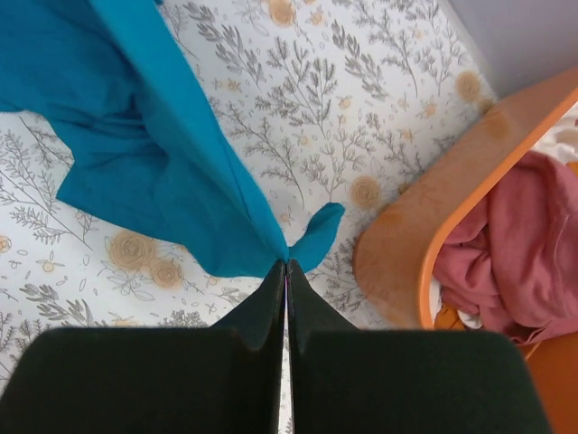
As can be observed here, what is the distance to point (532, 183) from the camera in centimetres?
32.4

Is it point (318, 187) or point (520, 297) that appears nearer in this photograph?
point (520, 297)

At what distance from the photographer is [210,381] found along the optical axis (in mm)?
32

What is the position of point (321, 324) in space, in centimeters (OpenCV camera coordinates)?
(0.8, 2.4, 8.2)

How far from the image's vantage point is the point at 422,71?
439 mm

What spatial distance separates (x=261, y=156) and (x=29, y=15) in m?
0.236

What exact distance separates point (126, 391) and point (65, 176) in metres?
0.372

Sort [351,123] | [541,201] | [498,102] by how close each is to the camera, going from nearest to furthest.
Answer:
[541,201] → [351,123] → [498,102]

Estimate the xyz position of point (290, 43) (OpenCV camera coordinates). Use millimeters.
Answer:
(1, -197, 393)

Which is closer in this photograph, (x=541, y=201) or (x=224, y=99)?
(x=541, y=201)

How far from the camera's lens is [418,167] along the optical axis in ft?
1.453

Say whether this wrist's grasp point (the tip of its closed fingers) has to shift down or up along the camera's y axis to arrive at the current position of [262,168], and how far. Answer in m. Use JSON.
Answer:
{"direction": "up", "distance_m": 0.077}

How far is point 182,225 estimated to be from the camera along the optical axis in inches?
12.83

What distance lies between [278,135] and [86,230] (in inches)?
8.64

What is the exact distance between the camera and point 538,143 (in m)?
0.368

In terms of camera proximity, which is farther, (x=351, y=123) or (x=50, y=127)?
(x=351, y=123)

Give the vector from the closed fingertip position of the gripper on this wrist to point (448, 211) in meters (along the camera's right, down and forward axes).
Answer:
(0.125, -0.027, 0.125)

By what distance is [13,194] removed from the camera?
0.328 metres

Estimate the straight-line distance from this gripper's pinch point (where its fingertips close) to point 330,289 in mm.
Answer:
280

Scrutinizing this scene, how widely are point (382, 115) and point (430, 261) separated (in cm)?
23.1

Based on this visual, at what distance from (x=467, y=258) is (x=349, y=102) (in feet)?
0.706

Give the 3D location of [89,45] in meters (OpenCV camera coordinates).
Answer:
(-0.177, -0.156, 0.311)

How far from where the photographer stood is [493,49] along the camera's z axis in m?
0.463

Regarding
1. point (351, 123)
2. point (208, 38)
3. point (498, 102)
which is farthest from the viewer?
point (498, 102)

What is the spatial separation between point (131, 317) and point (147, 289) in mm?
32

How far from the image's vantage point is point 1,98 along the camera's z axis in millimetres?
311

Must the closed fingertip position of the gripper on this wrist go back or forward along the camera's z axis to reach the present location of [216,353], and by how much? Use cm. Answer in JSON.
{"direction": "back", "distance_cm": 11.6}
